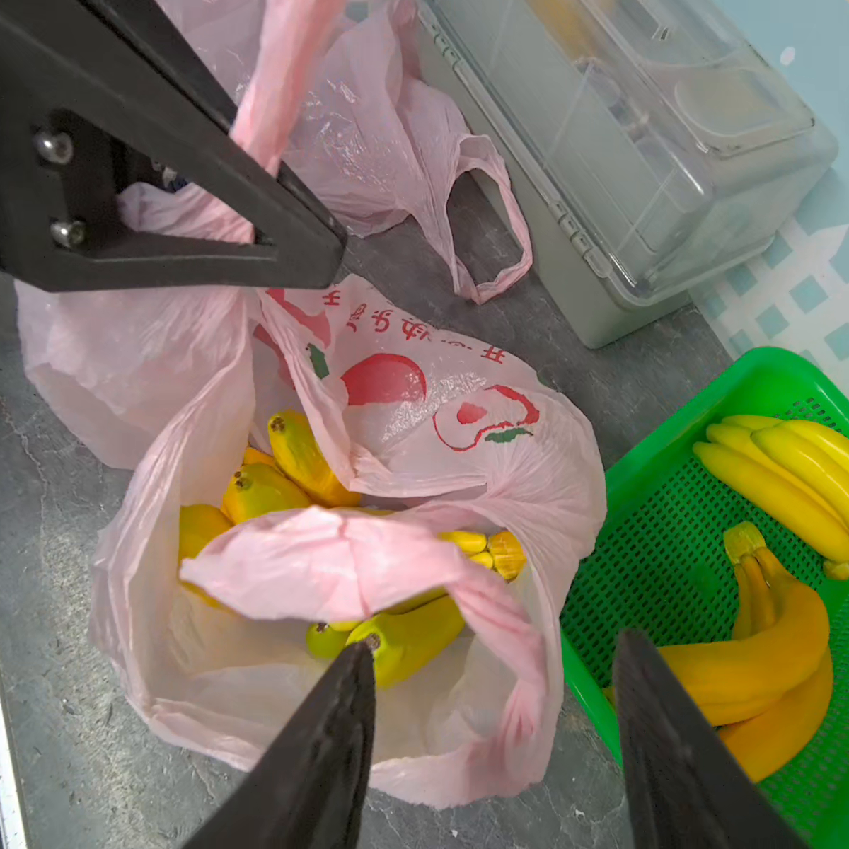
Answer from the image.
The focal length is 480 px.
Q: Estimate how much forward motion is left before the fingertips draw even with the green basket at (656, 579).
A: ~27.3 cm.
Q: How much do the fingers need to go left or right to get in line with the green basket at (656, 579)?
A: 15.6 cm to the right.
